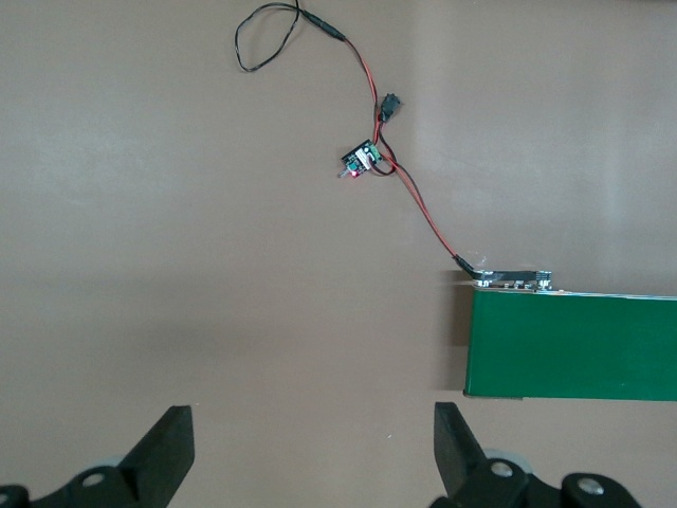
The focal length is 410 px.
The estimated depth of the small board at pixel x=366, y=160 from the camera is 58.9 centimeters.
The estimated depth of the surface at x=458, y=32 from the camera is 58.5 centimeters.
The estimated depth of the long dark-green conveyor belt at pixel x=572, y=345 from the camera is 56.8 centimeters.
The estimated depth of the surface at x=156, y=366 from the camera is 62.4 centimeters.
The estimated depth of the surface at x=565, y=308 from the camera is 56.2 centimeters.
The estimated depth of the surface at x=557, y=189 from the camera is 61.3 centimeters.
